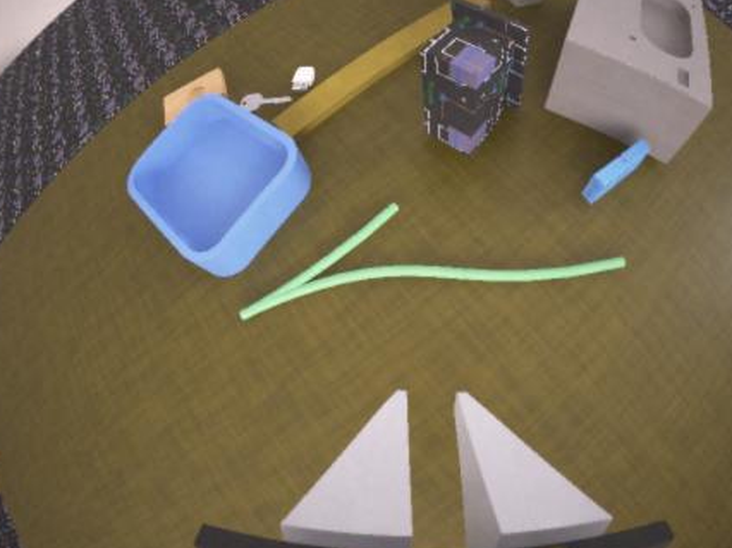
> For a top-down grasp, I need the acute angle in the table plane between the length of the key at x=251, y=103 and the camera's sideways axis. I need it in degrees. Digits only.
7
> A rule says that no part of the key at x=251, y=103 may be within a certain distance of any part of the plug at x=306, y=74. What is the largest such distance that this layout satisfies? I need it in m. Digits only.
0.006
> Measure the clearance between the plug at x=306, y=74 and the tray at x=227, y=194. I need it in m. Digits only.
0.049
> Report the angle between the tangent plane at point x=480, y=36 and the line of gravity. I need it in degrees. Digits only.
90
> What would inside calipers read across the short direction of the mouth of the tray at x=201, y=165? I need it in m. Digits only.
0.099
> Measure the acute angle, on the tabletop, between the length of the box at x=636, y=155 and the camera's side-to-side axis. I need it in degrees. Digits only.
32
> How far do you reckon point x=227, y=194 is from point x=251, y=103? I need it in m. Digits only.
0.097
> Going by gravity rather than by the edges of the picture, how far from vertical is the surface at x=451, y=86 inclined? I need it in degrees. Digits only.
0
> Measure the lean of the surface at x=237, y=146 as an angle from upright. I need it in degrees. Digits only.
90
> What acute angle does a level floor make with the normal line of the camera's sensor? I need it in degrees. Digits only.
71
